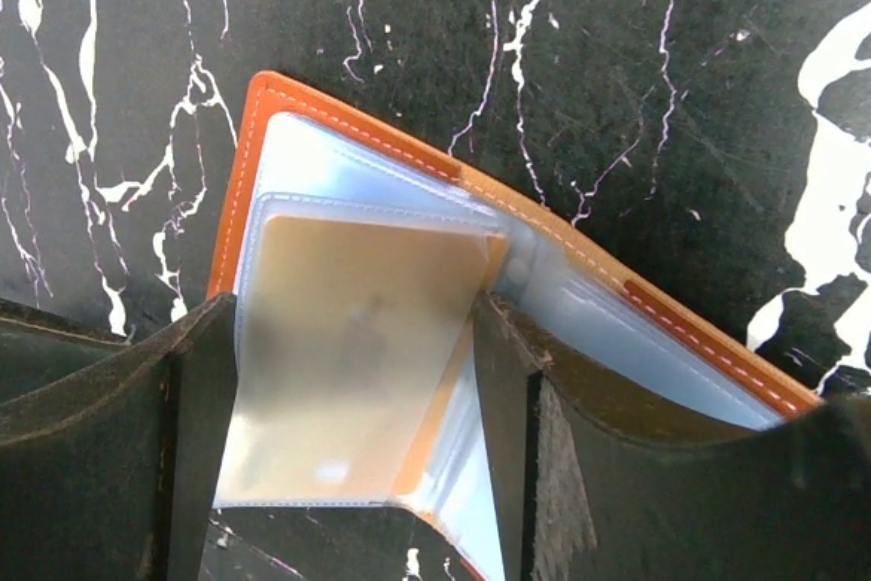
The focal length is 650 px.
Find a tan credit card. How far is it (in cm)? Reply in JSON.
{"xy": [358, 291], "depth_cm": 13.7}
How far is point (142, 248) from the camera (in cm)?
21.4
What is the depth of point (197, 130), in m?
0.183
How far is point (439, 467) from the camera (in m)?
0.170
